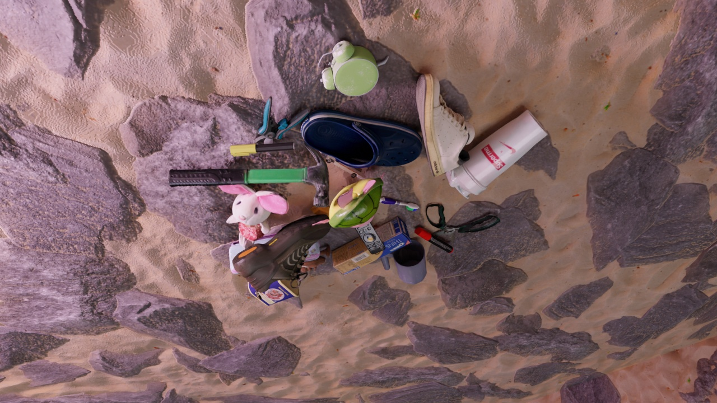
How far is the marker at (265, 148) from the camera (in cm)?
100.5
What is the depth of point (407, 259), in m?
1.333
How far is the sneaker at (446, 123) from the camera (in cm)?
100.4
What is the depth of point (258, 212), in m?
1.066
